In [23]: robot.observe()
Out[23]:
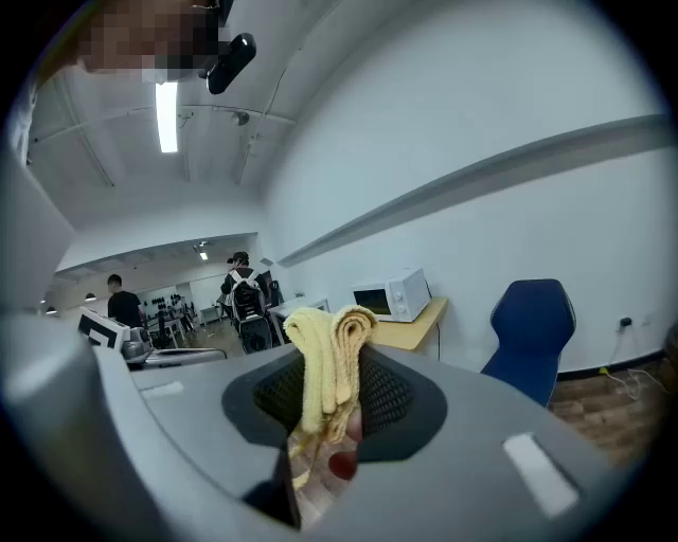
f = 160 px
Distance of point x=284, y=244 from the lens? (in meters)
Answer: 2.49m, roughly.
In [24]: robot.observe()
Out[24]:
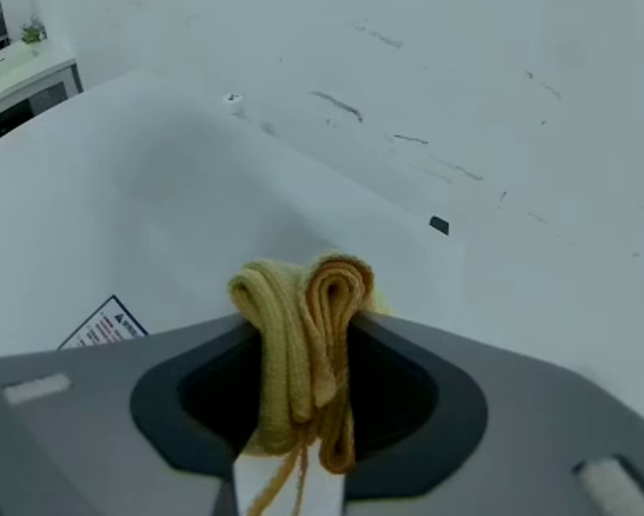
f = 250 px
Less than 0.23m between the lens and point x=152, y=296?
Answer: Yes.
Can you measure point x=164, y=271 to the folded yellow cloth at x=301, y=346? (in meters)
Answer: That's roughly 0.09m.
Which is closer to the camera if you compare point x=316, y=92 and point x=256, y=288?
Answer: Point x=256, y=288 is closer.
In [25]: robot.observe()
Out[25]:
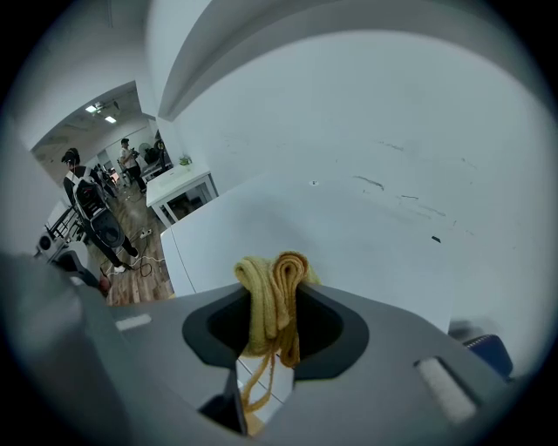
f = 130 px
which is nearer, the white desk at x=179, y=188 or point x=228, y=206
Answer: Should be point x=228, y=206.
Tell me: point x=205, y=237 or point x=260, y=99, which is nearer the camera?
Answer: Point x=205, y=237, it seems.
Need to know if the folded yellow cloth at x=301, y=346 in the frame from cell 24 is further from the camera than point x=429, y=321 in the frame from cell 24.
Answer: No.
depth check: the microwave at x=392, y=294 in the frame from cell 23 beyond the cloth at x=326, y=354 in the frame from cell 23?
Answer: Yes.
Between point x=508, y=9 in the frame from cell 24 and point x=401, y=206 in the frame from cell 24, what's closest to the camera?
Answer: Point x=508, y=9 in the frame from cell 24 is nearer.
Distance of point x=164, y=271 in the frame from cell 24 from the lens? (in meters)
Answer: Estimated at 0.13m.
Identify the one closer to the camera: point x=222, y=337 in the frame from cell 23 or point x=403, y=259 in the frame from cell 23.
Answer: Point x=403, y=259 in the frame from cell 23 is in front.
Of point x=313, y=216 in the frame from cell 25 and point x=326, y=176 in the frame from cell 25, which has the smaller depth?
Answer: Point x=313, y=216 in the frame from cell 25, by the look of it.
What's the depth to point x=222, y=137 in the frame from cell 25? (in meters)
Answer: About 0.64m.
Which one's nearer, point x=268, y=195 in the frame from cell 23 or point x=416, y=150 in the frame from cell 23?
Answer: Point x=416, y=150 in the frame from cell 23 is closest.
